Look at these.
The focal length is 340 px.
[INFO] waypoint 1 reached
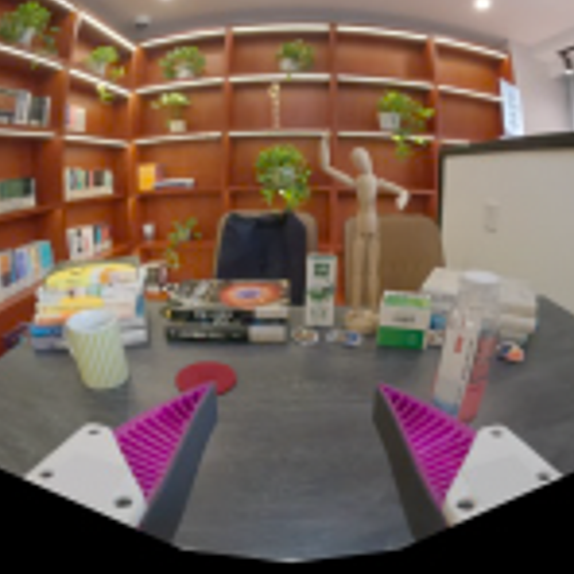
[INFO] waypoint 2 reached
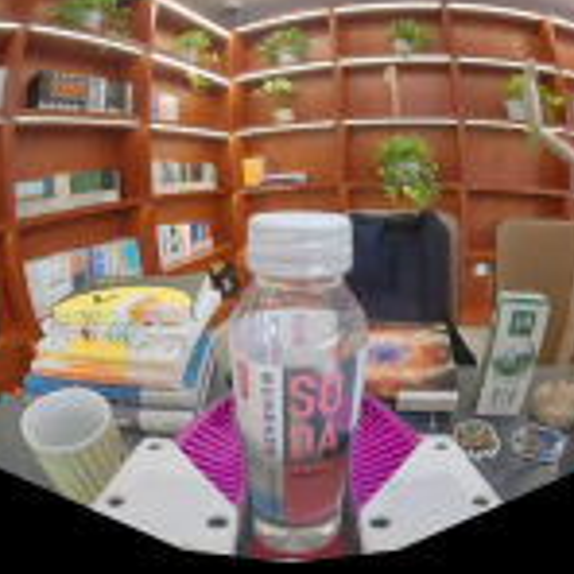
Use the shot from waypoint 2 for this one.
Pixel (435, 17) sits 159.0 cm from the camera.
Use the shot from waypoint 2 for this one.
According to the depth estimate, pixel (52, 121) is 107.6 cm from the camera.
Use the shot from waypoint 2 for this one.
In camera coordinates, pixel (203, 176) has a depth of 227.1 cm.
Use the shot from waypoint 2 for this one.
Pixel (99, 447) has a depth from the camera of 18.1 cm.
